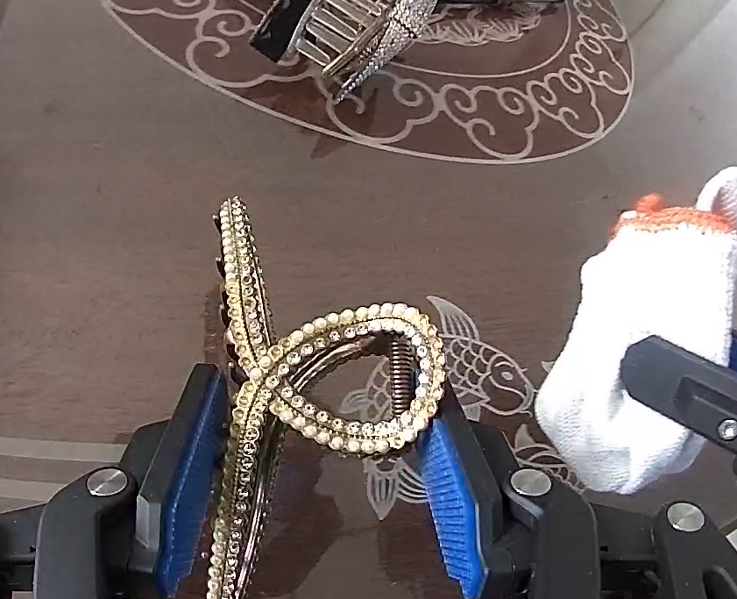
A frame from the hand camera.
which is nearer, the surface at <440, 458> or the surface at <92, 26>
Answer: the surface at <440, 458>
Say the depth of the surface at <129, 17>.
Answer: 19.7 cm
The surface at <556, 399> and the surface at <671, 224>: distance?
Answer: 6.0 cm
